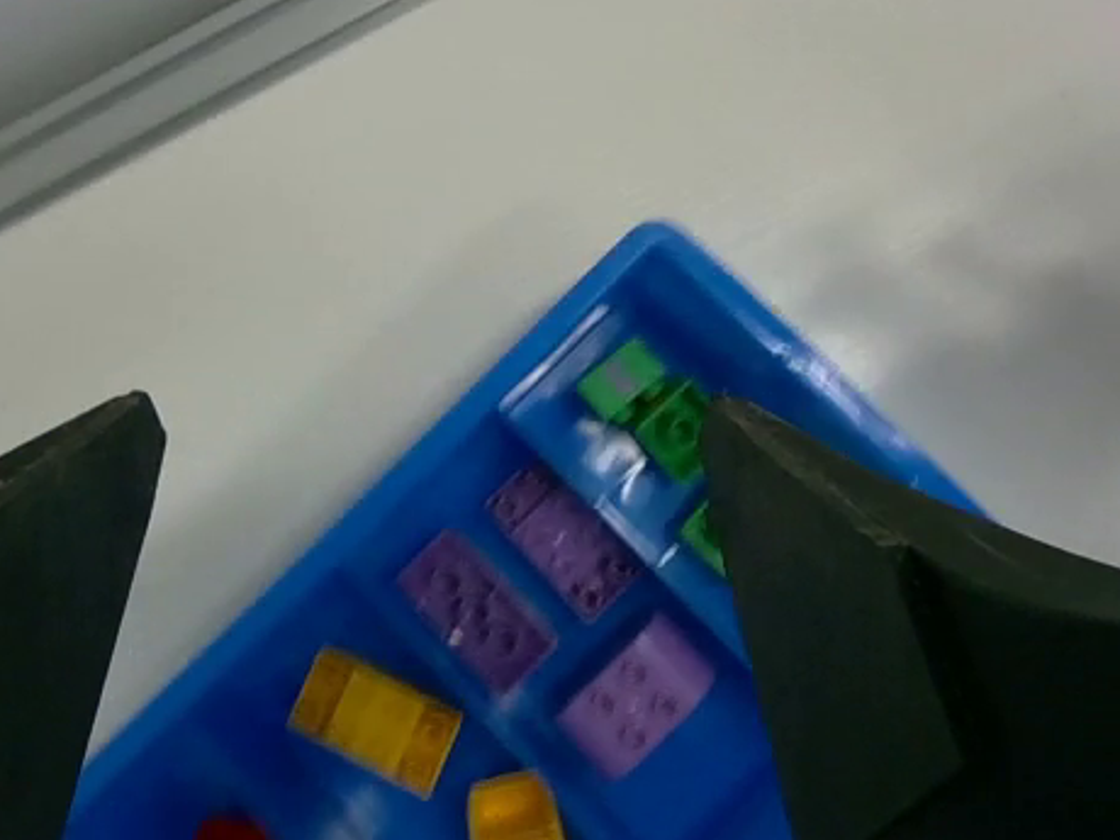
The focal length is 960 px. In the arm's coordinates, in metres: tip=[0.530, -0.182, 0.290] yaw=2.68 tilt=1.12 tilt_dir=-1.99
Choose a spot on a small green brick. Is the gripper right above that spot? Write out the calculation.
Small green brick: at (668, 429)
Going straight down, the gripper lands at: (505, 488)
Error right in the picture ≈ 0.068 m
Error up in the picture ≈ 0.021 m
Picture right, in the arm's axes = (cos(yaw), sin(yaw)) = (cos(2.68), sin(2.68)) = (-0.895, 0.445)
Picture up, in the arm's axes = (-sin(yaw), cos(yaw)) = (-0.445, -0.895)
Move = error right × picture right + error up × picture up = 0.068 × (-0.895, 0.445) + 0.021 × (-0.445, -0.895) = (-0.070, 0.011) m
Target = tip + move = (0.530, -0.182) + (-0.070, 0.011) = (0.460, -0.171) m
Distance to move = √((-0.070)² + 0.011²) = 0.071 m
Lined up (within 0.02 m)? 0.071 ≥ 0.02, so no
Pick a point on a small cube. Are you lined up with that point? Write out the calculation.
Small cube: at (388, 726)
Going straight down, the gripper lands at: (505, 488)
Error right in the picture ≈ -0.048 m
Error up in the picture ≈ -0.093 m
Picture right, in the arm's axes = (cos(yaw), sin(yaw)) = (cos(2.68), sin(2.68)) = (-0.895, 0.445)
Picture up, in the arm's axes = (-sin(yaw), cos(yaw)) = (-0.445, -0.895)
Move = error right × picture right + error up × picture up = -0.048 × (-0.895, 0.445) + (-0.093) × (-0.445, -0.895) = (0.084, 0.062) m
Target = tip + move = (0.530, -0.182) + (0.084, 0.062) = (0.614, -0.120) m
Distance to move = √(0.084² + 0.062²) = 0.104 m
Lined up (within 0.02 m)? 0.104 ≥ 0.02, so no
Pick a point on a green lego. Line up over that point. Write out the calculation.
Green lego: at (631, 373)
Going straight down, the gripper lands at: (505, 488)
Error right in the picture ≈ 0.054 m
Error up in the picture ≈ 0.045 m
Picture right, in the arm's axes = (cos(yaw), sin(yaw)) = (cos(2.68), sin(2.68)) = (-0.895, 0.445)
Picture up, in the arm's axes = (-sin(yaw), cos(yaw)) = (-0.445, -0.895)
Move = error right × picture right + error up × picture up = 0.054 × (-0.895, 0.445) + 0.045 × (-0.445, -0.895) = (-0.068, -0.016) m
Target = tip + move = (0.530, -0.182) + (-0.068, -0.016) = (0.462, -0.198) m
Distance to move = √((-0.068)² + (-0.016)²) = 0.070 m
Lined up before the move (within 0.02 m)? 0.070 ≥ 0.02, so no
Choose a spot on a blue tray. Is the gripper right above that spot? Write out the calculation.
Blue tray: at (695, 812)
Going straight down, the gripper lands at: (505, 488)
Error right in the picture ≈ 0.073 m
Error up in the picture ≈ -0.129 m
Picture right, in the arm's axes = (cos(yaw), sin(yaw)) = (cos(2.68), sin(2.68)) = (-0.895, 0.445)
Picture up, in the arm's axes = (-sin(yaw), cos(yaw)) = (-0.445, -0.895)
Move = error right × picture right + error up × picture up = 0.073 × (-0.895, 0.445) + (-0.129) × (-0.445, -0.895) = (-0.008, 0.148) m
Target = tip + move = (0.530, -0.182) + (-0.008, 0.148) = (0.522, -0.034) m
Distance to move = √((-0.008)² + 0.148²) = 0.148 m
Lined up (within 0.02 m)? 0.148 ≥ 0.02, so no
